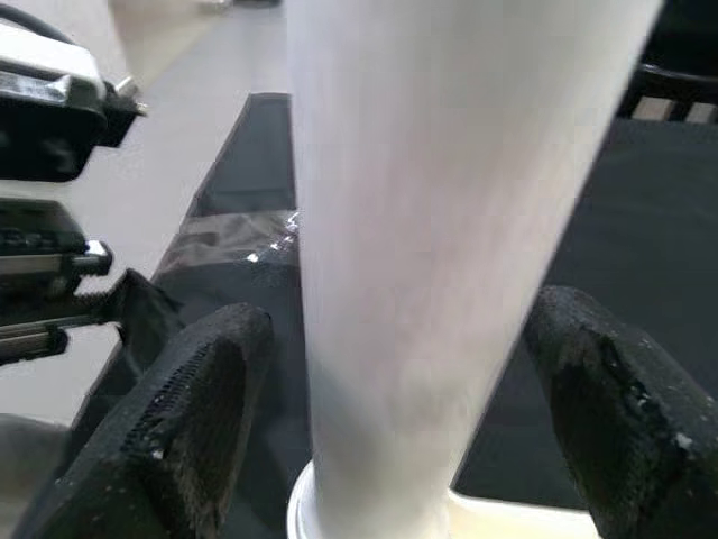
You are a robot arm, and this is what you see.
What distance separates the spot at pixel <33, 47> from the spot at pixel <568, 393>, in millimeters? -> 172 millimeters
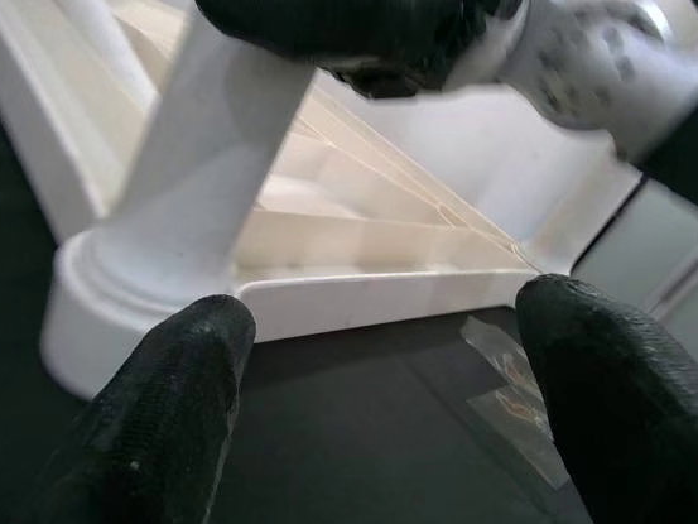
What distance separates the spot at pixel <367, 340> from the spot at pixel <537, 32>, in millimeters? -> 201 millimeters
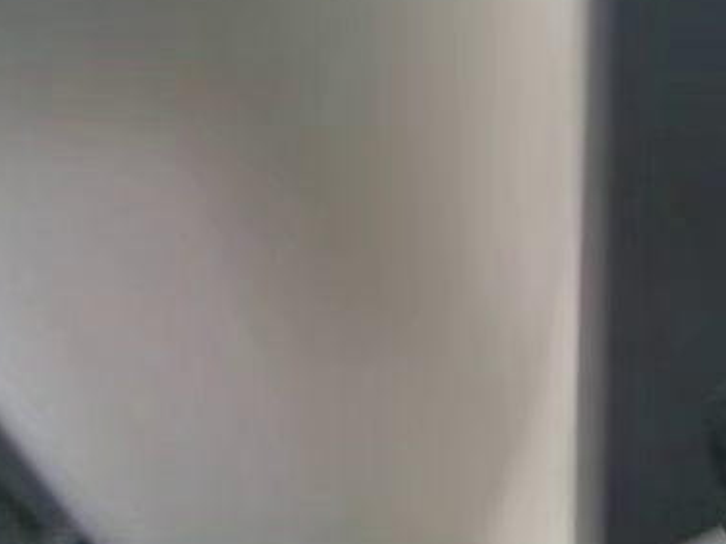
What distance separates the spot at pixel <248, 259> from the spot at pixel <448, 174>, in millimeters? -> 17 millimeters
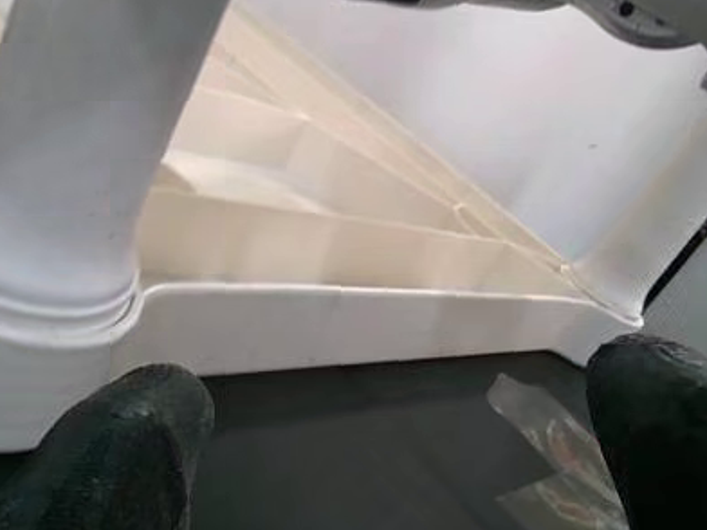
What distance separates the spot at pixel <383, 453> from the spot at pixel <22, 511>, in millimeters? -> 262 millimeters
